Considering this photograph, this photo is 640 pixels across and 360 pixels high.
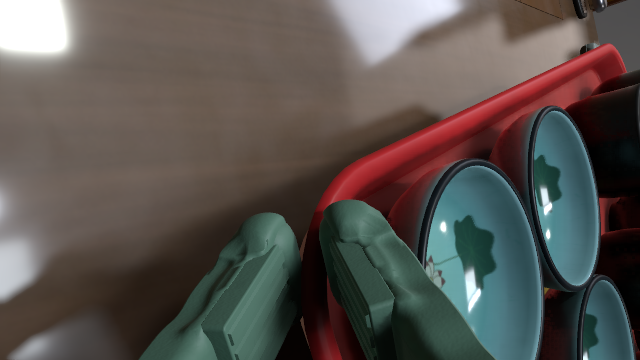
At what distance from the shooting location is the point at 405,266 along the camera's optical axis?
104mm

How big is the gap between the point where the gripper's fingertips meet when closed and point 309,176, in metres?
0.113

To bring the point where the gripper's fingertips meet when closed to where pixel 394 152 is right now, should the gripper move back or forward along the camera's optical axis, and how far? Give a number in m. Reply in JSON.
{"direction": "forward", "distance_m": 0.024}

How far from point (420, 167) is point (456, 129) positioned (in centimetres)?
2.1

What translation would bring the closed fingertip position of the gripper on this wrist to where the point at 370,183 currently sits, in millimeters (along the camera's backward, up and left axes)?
(-16, 19, -17)

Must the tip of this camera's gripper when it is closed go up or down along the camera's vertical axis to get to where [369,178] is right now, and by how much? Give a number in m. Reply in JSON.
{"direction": "up", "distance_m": 0.020}

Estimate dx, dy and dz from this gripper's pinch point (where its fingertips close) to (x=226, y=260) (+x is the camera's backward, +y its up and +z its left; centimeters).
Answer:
(1.5, 0.0, 2.1)

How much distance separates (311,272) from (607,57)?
13.89 inches

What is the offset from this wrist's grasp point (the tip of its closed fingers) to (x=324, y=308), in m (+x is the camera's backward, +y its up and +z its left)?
(0.006, -0.013, -0.003)

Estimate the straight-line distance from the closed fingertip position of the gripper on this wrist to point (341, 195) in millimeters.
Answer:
17

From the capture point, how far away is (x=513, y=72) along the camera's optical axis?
46.0 cm

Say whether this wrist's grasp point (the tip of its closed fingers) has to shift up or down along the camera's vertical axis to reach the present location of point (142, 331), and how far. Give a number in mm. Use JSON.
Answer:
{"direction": "down", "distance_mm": 33}

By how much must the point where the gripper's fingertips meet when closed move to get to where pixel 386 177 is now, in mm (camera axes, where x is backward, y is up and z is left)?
(-28, 20, -23)

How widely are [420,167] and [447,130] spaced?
0.021 metres

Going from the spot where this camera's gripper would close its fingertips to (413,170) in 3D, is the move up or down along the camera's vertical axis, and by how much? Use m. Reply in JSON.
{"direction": "up", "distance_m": 0.023}

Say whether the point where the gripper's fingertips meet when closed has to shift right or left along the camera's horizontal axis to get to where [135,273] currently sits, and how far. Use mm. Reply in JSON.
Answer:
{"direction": "left", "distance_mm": 63}

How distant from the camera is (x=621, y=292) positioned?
0.279 metres

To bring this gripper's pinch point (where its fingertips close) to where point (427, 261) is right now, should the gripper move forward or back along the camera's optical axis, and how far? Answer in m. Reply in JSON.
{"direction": "forward", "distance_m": 0.047}

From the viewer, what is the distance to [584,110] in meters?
0.276

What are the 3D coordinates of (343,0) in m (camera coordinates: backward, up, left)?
(-0.289, 0.103, -0.014)
